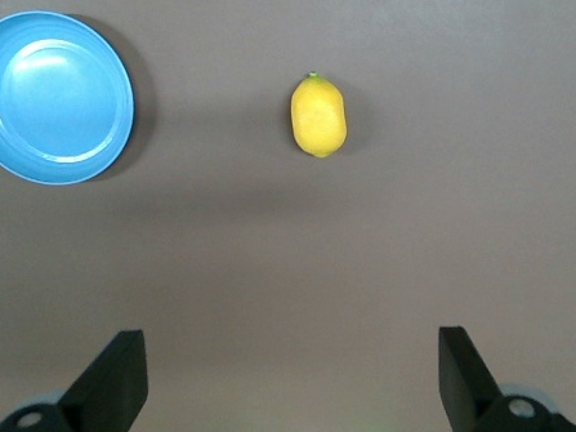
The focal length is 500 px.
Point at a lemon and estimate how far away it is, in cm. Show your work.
Pixel: (318, 117)
Edge pixels: (318, 75), (318, 156)
Size in pixels = 156 - 75 = 81 px
Physical size ≈ 8.9 cm
Depth = focal length * physical size / size in pixels = 500 * 8.9 / 81 = 54.9 cm
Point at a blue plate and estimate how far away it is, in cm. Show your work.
Pixel: (44, 85)
Edge pixels: (47, 12), (47, 183)
Size in pixels = 183 - 12 = 171 px
Physical size ≈ 19.6 cm
Depth = focal length * physical size / size in pixels = 500 * 19.6 / 171 = 57.3 cm
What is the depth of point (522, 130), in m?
0.579
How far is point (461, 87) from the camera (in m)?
0.570
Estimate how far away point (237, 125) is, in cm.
58.8
